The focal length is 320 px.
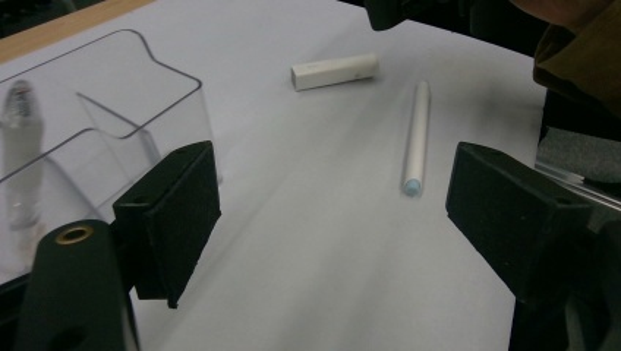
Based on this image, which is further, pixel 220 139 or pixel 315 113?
pixel 315 113

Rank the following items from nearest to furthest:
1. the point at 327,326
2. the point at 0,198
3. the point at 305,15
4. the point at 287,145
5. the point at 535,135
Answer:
1. the point at 0,198
2. the point at 327,326
3. the point at 287,145
4. the point at 535,135
5. the point at 305,15

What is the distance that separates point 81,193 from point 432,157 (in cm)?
24.8

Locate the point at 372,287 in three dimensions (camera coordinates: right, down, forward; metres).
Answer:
(0.039, 0.070, 0.199)

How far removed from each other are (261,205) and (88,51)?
5.49 inches

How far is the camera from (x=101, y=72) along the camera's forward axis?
0.610 feet

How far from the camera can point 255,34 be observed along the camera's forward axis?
1.300ft

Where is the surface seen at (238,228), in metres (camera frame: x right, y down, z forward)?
(-0.050, 0.037, 0.221)

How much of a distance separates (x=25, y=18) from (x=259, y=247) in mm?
2182

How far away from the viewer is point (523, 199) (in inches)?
3.02

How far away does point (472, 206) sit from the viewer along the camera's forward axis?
95mm

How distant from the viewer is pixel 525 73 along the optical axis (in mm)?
366

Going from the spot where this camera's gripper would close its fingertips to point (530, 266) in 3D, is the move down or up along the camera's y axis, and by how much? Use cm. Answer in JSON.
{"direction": "down", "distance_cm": 2.0}

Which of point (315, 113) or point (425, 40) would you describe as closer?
point (315, 113)

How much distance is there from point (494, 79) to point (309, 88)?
210mm

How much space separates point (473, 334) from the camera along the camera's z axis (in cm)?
18.5

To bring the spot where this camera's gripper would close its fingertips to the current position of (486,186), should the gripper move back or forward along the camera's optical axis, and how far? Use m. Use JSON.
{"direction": "back", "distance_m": 0.023}

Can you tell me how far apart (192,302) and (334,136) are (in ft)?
0.565

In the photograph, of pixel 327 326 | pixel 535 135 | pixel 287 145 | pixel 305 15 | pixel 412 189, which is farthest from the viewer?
pixel 305 15

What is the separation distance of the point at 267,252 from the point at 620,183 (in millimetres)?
1447

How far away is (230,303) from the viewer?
0.619 feet

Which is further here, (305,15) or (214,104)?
(305,15)

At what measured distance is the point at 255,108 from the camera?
0.305 m

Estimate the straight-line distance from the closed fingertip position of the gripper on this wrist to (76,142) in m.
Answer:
0.109

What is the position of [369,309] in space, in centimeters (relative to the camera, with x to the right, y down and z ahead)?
(3.6, 8.0, 19.1)

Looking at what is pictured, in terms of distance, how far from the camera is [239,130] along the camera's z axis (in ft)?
0.932

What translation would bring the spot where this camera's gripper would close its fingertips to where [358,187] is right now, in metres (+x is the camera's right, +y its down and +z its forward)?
(0.027, 0.008, 0.138)
